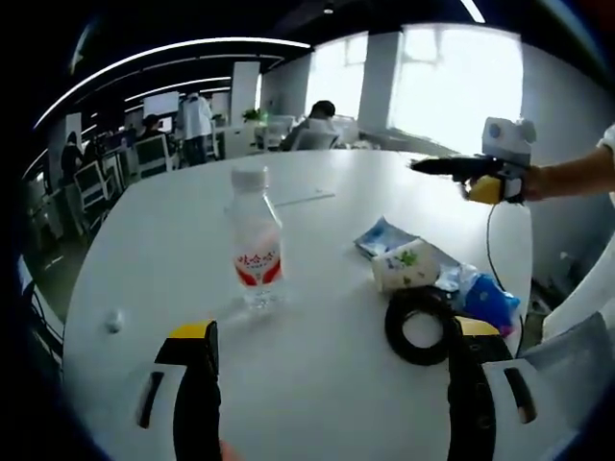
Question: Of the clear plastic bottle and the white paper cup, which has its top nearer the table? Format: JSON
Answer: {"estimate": "white paper cup"}

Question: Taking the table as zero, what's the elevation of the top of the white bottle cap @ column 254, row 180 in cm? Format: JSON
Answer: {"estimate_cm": 17.7}

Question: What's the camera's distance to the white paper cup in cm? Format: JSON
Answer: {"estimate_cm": 25.5}

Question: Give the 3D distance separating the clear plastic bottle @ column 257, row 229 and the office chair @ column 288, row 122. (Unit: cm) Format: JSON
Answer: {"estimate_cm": 319.9}

